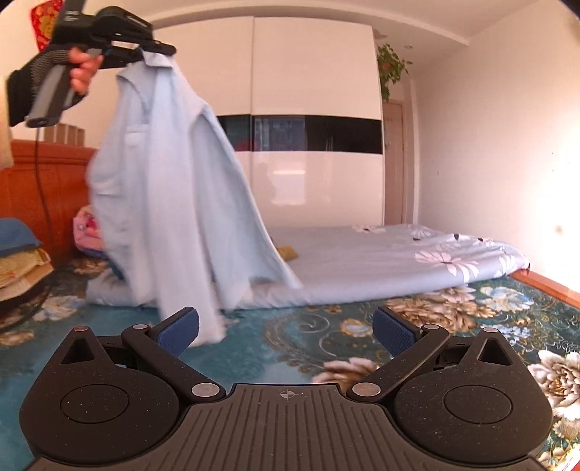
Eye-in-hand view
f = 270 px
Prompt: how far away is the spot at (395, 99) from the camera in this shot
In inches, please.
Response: about 129.0in

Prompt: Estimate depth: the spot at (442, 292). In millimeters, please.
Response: about 686mm

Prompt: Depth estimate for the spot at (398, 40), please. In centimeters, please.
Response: about 201.0cm

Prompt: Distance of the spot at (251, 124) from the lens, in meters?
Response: about 1.956m

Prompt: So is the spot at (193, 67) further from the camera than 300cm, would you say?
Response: nope

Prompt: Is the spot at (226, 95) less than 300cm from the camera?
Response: yep

